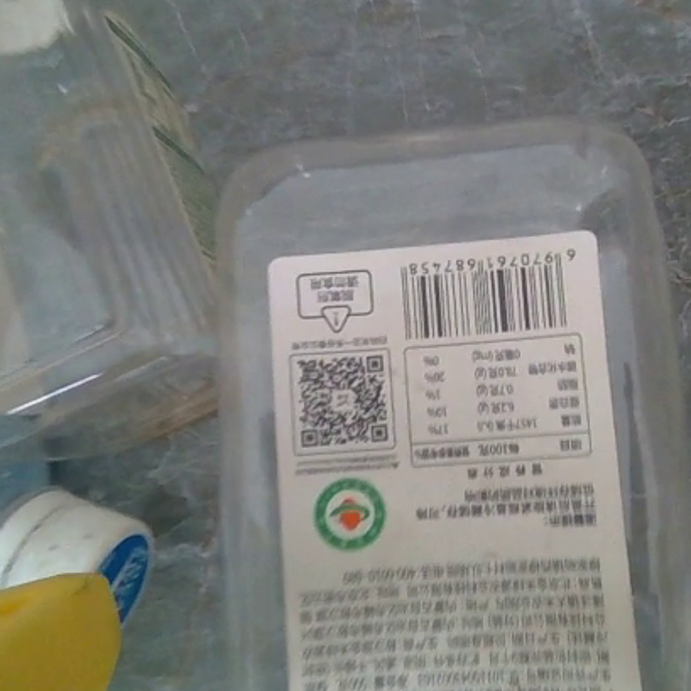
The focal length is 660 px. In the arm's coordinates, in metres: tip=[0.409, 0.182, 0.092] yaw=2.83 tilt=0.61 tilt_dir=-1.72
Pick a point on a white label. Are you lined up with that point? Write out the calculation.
White label: pixel (460, 446)
Spot straight below the gripper: (457, 576)
Offset right in the image: about 0.000 m
Offset up in the image: about 0.022 m
Image right, in the arm's axes = (cos(yaw), sin(yaw)) = (cos(2.83), sin(2.83)) = (-0.952, 0.307)
Image up, in the arm's axes = (-sin(yaw), cos(yaw)) = (-0.307, -0.952)
Move = offset right * image right + offset up * image up = 0.000 * (-0.952, 0.307) + 0.022 * (-0.307, -0.952) = (-0.007, -0.021) m
Goal = tip + move = (0.409, 0.182) + (-0.007, -0.021) = (0.402, 0.161) m
Length of the move = sqrt((-0.007)^2 + (-0.021)^2) = 0.022 m
Lined up (within 0.02 m)? 0.022 >= 0.02, so no
